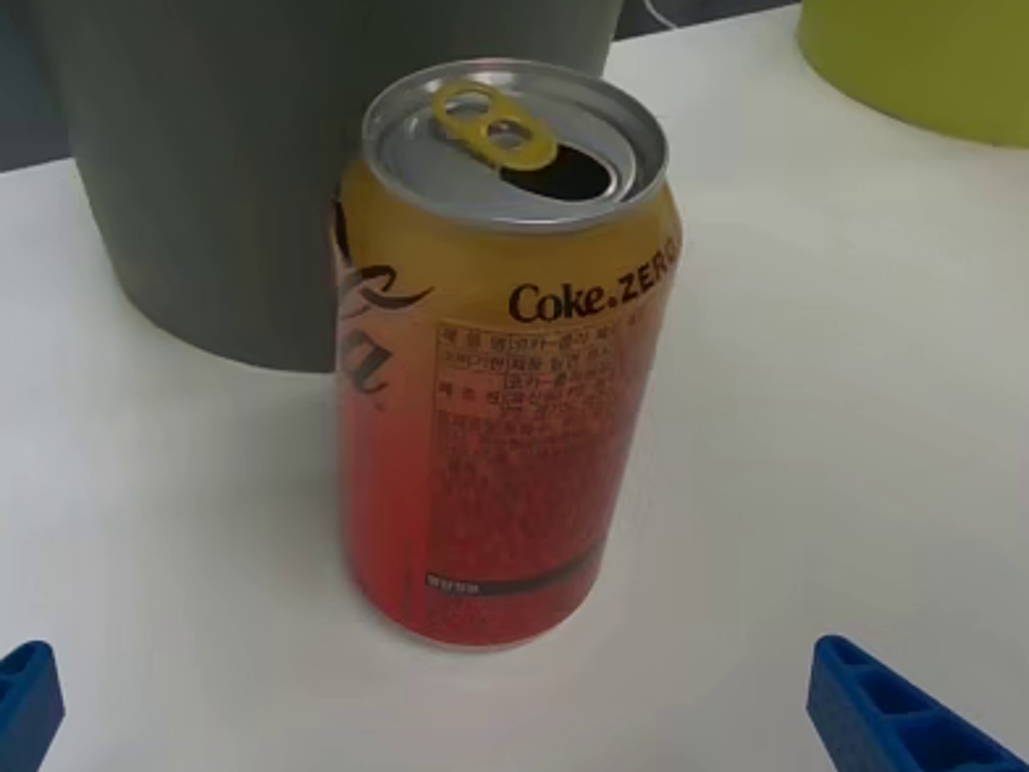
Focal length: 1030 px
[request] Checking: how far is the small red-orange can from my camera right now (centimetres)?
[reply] Roughly 18.1 centimetres
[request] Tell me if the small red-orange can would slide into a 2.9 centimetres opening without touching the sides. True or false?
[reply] False
